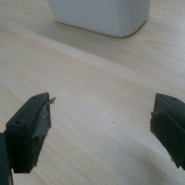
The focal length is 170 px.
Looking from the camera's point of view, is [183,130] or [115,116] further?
[115,116]

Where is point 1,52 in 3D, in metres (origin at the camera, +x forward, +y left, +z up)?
(0.248, 0.139, 0.060)

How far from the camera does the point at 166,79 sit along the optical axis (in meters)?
0.165

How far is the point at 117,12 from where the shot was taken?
186 millimetres

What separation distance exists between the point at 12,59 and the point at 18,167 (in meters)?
0.198

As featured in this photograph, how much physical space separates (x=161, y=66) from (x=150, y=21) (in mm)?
85

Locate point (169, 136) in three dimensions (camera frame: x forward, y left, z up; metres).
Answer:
(0.080, -0.036, -0.021)

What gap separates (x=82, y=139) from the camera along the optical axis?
0.141 metres

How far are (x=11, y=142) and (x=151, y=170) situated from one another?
0.319ft

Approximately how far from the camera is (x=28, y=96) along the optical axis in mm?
184

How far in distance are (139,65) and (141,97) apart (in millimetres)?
42

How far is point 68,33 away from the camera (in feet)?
0.807

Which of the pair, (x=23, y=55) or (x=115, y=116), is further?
(x=23, y=55)

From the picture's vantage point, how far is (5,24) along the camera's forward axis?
0.303 m

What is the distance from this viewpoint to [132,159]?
0.412ft

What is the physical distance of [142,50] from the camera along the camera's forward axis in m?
0.196

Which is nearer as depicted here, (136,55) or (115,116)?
(115,116)
